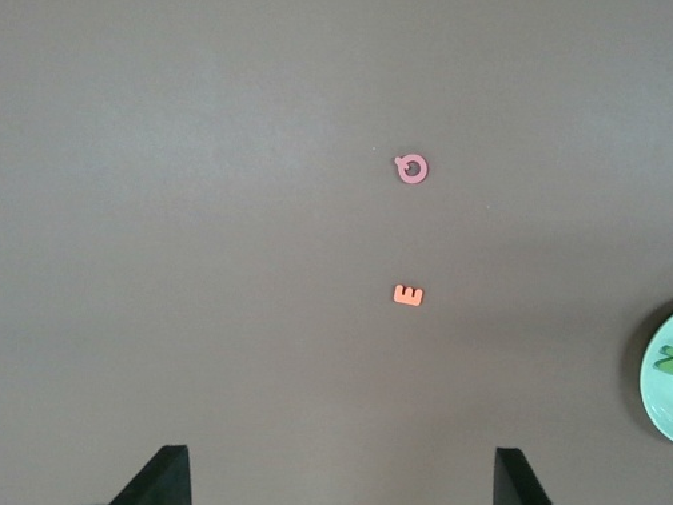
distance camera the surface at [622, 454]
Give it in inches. 24.1 inches
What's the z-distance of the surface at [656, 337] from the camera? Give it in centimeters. 56.2 centimeters
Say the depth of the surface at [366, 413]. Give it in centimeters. 64.2 centimeters
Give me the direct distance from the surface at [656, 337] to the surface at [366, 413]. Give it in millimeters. 355 millimeters
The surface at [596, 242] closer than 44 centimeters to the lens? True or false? false
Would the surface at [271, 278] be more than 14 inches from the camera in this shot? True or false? true
